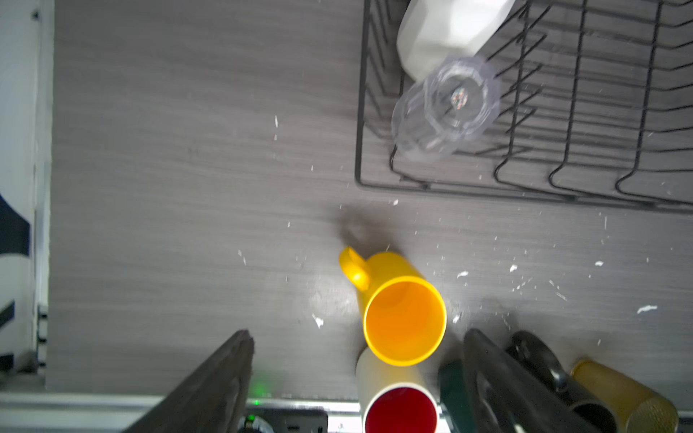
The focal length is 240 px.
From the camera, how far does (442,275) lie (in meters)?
0.32

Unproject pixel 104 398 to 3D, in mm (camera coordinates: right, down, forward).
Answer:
(-298, 212, 288)

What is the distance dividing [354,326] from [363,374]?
5.0cm

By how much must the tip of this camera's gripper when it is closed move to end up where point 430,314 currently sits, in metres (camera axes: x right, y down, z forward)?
(0.077, 0.049, 0.146)

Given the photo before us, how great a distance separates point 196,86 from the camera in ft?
0.89

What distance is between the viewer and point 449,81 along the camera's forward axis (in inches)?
7.20

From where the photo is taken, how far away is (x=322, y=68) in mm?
285

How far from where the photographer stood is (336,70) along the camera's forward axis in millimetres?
287

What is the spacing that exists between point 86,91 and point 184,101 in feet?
0.33

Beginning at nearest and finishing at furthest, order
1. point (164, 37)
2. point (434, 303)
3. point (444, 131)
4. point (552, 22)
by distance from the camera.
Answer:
point (444, 131), point (434, 303), point (164, 37), point (552, 22)

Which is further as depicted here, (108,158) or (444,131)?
(108,158)

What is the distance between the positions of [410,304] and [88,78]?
42.5cm

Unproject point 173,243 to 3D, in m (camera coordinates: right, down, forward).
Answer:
(-0.211, 0.038, 0.282)

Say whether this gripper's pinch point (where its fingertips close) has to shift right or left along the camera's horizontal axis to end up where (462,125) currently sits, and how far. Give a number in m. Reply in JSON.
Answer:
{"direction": "right", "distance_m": 0.085}

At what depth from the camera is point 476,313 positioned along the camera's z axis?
33.0 cm

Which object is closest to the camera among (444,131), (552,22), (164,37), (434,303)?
(444,131)

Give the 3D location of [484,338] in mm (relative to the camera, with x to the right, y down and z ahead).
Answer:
(43, 40, 79)

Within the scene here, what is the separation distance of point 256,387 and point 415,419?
0.653 ft

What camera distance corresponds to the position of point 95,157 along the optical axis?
26.7cm

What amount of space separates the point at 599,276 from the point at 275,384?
0.48 meters

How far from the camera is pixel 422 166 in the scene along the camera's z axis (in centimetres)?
29.8

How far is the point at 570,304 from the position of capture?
34.9 cm

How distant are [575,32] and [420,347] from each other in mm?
417

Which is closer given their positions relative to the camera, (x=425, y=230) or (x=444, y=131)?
(x=444, y=131)

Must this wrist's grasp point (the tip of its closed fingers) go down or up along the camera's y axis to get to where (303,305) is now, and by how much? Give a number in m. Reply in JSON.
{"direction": "down", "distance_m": 0.065}

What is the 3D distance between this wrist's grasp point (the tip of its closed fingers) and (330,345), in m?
0.25

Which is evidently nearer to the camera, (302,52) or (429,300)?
(429,300)
